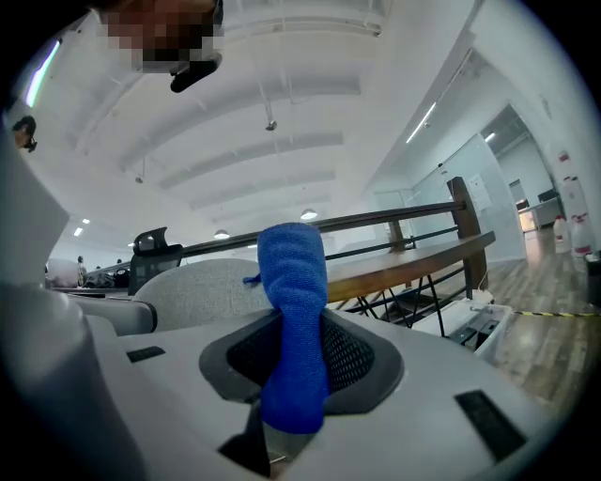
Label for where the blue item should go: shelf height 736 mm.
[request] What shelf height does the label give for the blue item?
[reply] The label gives a shelf height of 736 mm.
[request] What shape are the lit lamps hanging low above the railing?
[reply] They are rounded, like small domes.
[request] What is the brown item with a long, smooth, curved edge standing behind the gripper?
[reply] It appears to be a wooden table or counter top.
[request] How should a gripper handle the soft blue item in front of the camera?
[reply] Pinch it firmly around its middle and lift it slowly, since it is soft and can bend.
[request] need distance the surface at (322, 193) to the cloth located at (293, 323)
[reply] around 5.57 meters
[request] Work out how far the cloth located at (293, 323) is from the camera's viewpoint.
[reply] around 0.09 meters
